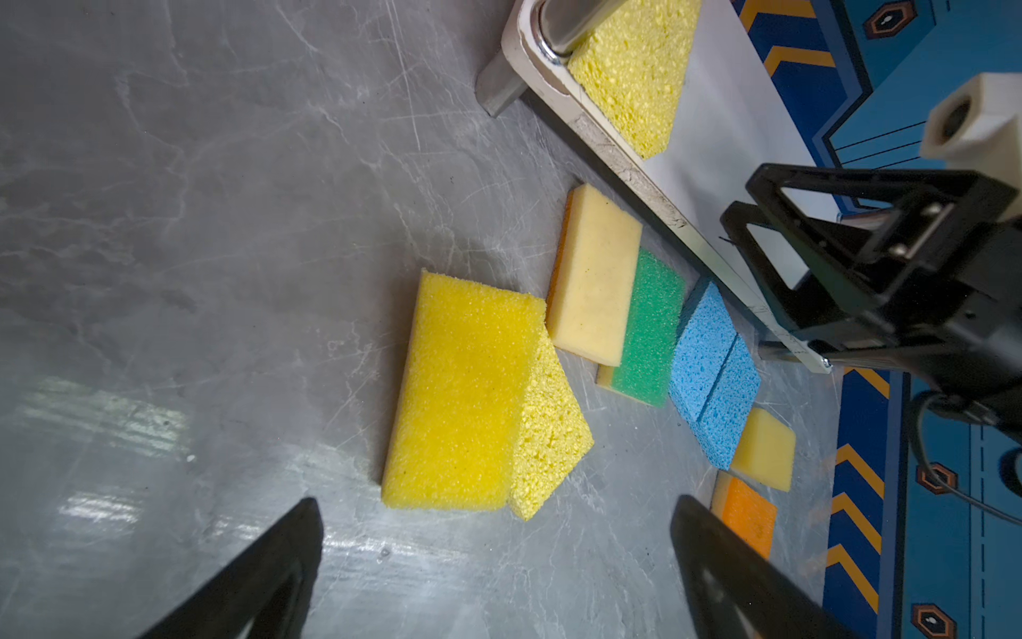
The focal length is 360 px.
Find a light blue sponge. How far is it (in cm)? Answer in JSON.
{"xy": [708, 334], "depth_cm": 37.1}
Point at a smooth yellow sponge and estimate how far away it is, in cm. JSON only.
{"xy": [477, 325], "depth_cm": 19.1}
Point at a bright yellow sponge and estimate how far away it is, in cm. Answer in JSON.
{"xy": [629, 63], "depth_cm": 19.6}
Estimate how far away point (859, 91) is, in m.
0.53
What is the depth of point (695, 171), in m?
0.27
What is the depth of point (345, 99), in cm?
19.4
